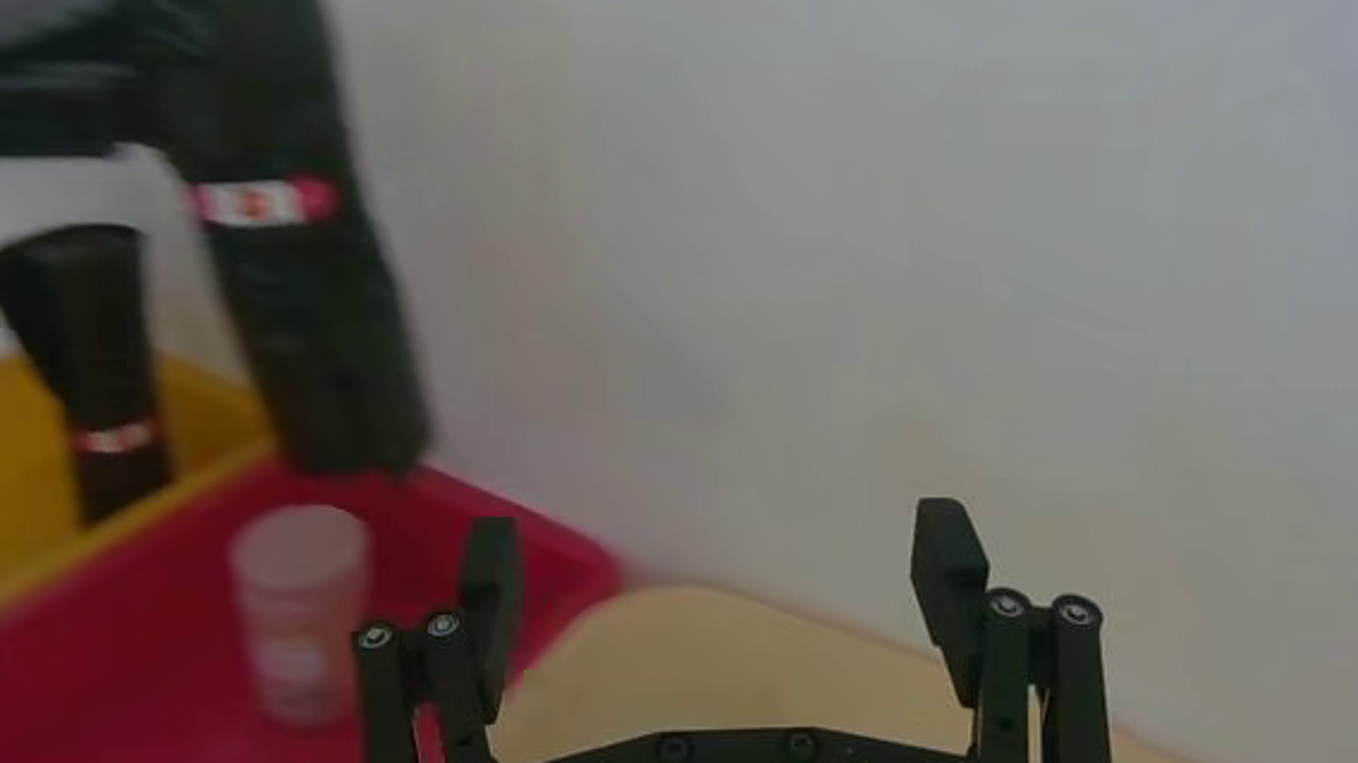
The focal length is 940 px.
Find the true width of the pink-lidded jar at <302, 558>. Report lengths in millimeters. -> Somewhere near 46 mm.
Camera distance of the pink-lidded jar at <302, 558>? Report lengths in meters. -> That's 0.365 m.
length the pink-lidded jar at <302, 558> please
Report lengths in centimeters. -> close to 8.7 cm
